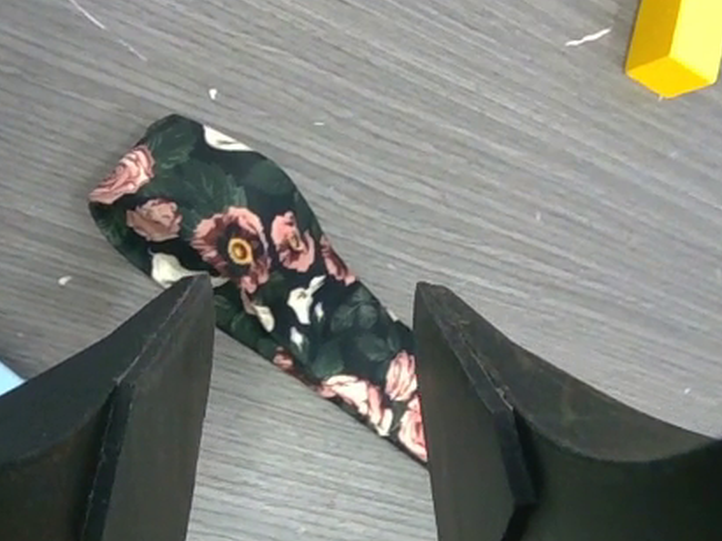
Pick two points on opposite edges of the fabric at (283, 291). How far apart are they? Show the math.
Actual size ≈ 4.2 cm
Edges: (244, 345), (326, 235)
Size in pixels = √((326 − 244)² + (345 − 235)²) = 137 px
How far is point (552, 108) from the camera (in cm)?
29.3
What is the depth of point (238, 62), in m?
0.244
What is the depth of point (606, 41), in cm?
30.8
